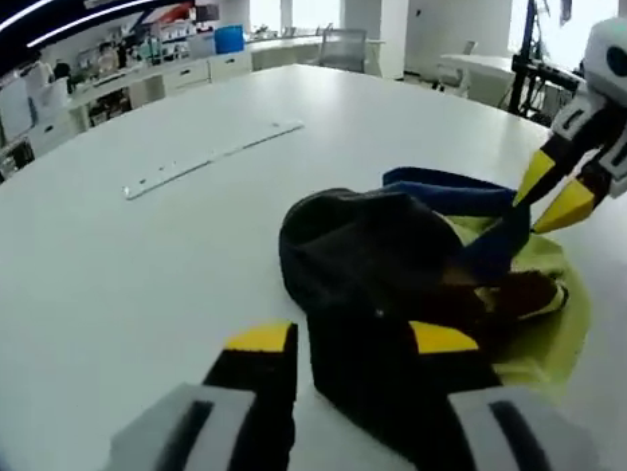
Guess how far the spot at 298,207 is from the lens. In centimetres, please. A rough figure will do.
approximately 21 centimetres
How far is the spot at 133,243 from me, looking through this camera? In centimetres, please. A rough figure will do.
approximately 24 centimetres
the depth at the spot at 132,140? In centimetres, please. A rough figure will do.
approximately 47 centimetres
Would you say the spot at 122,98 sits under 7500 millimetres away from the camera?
yes
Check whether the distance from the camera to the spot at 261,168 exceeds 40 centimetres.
no
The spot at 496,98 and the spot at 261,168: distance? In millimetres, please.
approximately 2445 millimetres
